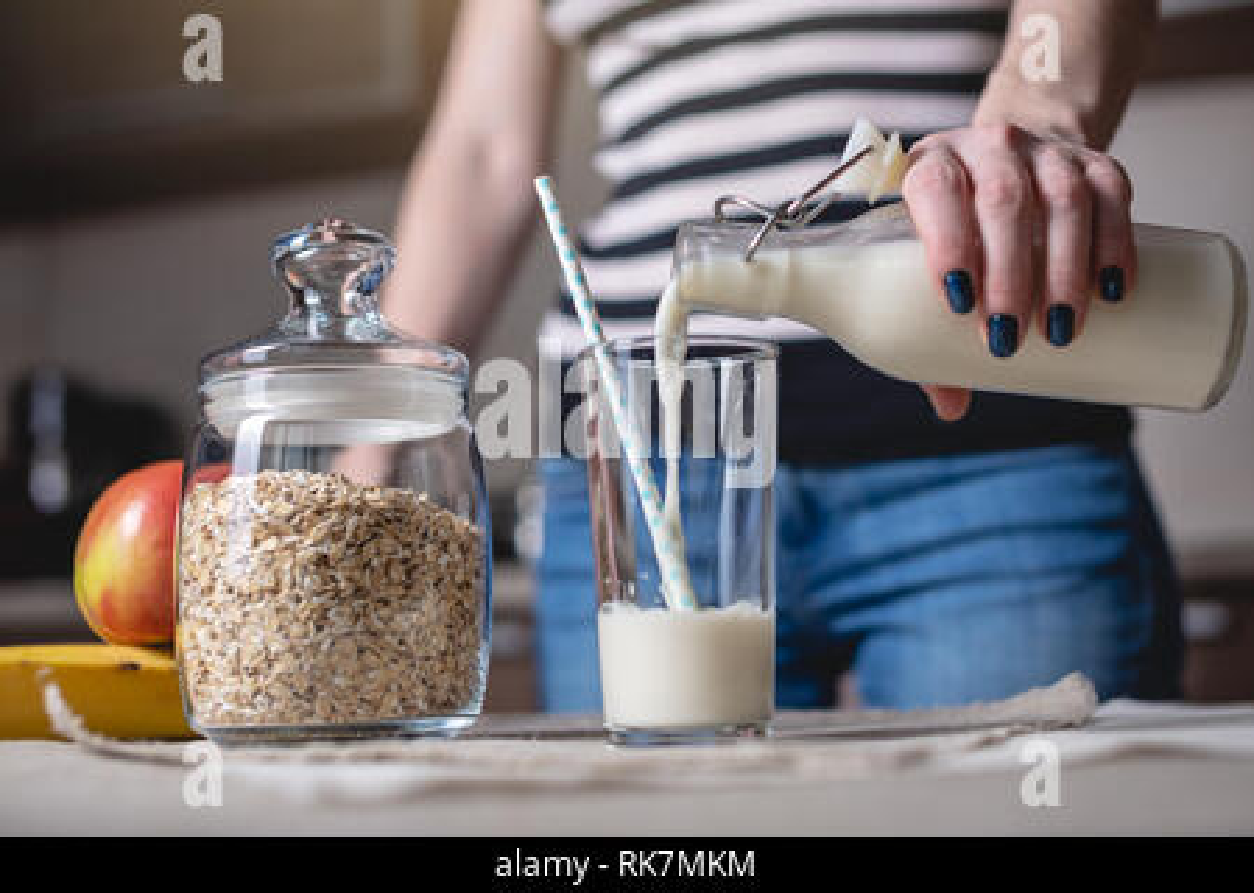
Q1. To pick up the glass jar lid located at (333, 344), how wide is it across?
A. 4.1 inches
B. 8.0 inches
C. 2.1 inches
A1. A

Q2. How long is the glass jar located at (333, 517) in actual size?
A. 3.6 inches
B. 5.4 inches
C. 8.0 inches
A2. C

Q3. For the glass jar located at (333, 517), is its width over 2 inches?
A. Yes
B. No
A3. A

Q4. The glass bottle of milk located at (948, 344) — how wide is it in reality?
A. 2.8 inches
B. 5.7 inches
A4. A

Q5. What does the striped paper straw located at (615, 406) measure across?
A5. 0.3 inches.

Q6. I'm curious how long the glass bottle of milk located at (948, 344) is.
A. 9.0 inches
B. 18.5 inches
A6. A

